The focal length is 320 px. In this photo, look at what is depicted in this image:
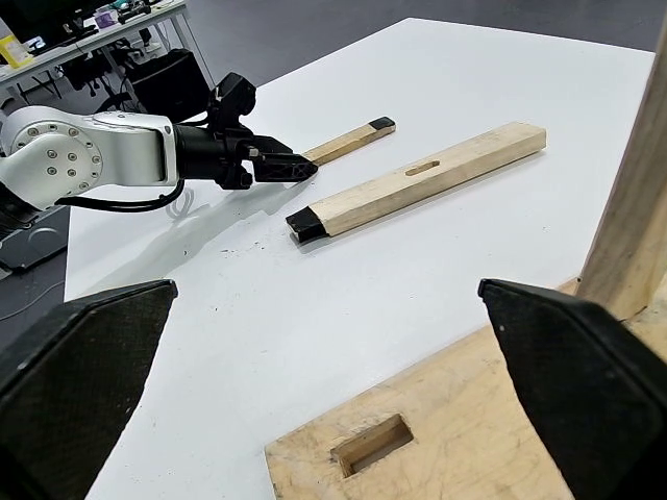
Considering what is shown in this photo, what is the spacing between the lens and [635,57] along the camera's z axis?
1.150ft

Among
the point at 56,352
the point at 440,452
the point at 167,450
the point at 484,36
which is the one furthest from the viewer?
the point at 484,36

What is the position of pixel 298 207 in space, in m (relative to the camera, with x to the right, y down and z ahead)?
(-0.033, -0.065, 0.329)

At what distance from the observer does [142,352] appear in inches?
3.16

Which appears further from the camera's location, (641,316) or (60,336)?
(641,316)

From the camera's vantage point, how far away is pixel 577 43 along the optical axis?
400mm

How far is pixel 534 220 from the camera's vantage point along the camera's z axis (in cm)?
24.6

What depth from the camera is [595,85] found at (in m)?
0.336

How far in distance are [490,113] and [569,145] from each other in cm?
9.7

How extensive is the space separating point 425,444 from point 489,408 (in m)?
0.034

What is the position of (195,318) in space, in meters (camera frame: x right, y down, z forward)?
(-0.113, 0.040, 0.264)

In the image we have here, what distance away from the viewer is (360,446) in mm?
158

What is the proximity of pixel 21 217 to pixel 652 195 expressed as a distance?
15.02 inches

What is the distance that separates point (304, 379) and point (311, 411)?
21 millimetres

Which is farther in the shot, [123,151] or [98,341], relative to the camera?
[123,151]

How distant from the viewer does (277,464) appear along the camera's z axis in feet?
0.511

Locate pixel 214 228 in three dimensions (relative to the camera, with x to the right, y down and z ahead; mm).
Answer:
(-125, -45, 341)

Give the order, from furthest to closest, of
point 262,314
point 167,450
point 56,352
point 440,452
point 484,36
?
1. point 484,36
2. point 262,314
3. point 167,450
4. point 440,452
5. point 56,352

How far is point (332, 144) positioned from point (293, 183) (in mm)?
68

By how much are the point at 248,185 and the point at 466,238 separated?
0.233 metres

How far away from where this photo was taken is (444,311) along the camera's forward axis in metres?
0.215

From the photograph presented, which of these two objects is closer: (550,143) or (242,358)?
(242,358)

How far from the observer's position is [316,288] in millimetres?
255
